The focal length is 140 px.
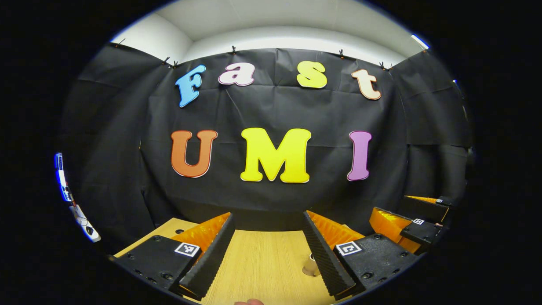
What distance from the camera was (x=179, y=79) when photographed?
38.9 centimetres

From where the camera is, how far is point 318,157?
394 mm

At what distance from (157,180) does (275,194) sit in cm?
39.2

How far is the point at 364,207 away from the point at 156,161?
72.5 centimetres

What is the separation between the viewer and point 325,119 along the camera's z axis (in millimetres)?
398

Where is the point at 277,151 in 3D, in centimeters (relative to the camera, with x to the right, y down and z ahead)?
(1.7, -0.2, 38.8)

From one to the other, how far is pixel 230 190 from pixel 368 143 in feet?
1.535

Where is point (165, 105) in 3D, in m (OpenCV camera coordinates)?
(-0.377, -0.198, 0.374)

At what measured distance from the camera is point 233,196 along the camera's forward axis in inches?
14.45

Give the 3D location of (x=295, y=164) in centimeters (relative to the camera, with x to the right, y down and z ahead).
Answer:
(6.8, 3.8, 38.8)

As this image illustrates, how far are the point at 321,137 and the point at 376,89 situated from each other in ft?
1.175

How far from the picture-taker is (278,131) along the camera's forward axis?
39.4 cm

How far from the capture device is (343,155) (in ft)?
1.311

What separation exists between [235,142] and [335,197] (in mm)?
361

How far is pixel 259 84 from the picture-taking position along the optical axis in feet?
1.322

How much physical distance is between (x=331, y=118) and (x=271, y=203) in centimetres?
34.2

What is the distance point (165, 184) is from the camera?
0.348 metres

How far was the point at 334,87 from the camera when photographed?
39.8 centimetres
